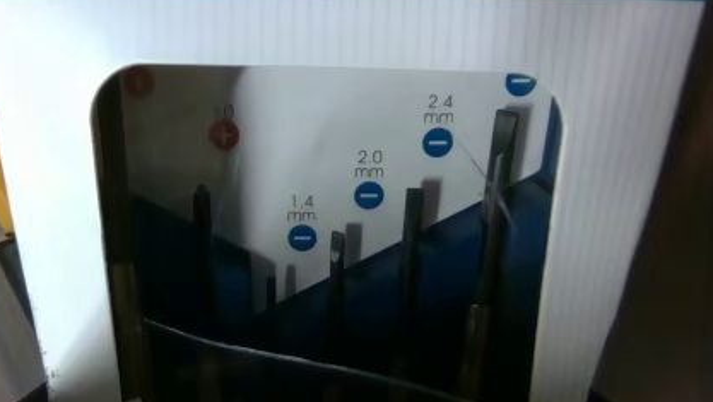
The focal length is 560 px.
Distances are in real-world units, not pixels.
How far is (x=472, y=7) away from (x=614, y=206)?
28 mm

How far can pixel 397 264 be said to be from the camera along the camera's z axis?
0.07 metres

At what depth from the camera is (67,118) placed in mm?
60

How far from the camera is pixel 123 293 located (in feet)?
0.23

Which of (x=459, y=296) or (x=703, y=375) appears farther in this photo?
(x=703, y=375)

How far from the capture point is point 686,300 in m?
0.12

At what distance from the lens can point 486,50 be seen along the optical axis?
0.06 meters

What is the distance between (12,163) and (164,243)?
2.1 centimetres

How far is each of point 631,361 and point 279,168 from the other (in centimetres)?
9.8

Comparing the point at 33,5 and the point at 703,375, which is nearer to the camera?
the point at 33,5

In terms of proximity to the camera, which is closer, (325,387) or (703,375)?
(325,387)

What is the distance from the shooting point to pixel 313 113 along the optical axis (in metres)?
0.07

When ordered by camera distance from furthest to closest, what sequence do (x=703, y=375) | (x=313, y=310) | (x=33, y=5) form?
(x=703, y=375), (x=313, y=310), (x=33, y=5)

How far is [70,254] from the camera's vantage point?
0.213 ft

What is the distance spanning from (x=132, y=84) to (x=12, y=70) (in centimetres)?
1.4

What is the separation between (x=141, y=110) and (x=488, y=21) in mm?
43

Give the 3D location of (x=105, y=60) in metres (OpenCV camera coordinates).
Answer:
(-0.027, -0.015, 0.058)

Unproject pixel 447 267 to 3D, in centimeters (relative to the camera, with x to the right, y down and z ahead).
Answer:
(1.2, 0.9, 7.5)

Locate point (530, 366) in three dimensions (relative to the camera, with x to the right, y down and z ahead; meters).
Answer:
(0.022, 0.021, 0.074)

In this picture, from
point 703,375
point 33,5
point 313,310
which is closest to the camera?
point 33,5

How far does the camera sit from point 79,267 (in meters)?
0.07

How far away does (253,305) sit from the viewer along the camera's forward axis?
7.6 cm
